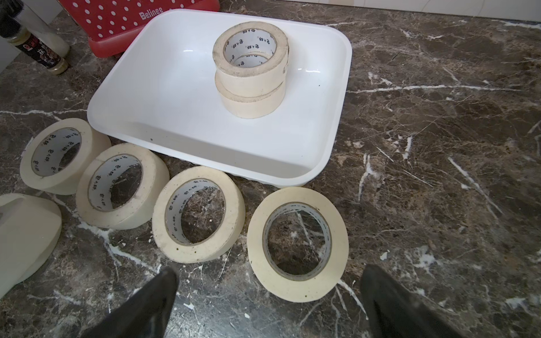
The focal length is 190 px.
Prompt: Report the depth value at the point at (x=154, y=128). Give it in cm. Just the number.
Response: 34

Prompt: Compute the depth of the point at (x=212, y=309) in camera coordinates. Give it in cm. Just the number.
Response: 24

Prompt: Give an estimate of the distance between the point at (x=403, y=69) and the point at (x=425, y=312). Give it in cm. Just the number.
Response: 39

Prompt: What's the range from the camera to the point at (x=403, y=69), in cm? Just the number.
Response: 34

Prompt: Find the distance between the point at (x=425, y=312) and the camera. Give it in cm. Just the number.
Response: 7

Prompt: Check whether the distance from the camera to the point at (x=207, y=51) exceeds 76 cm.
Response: no

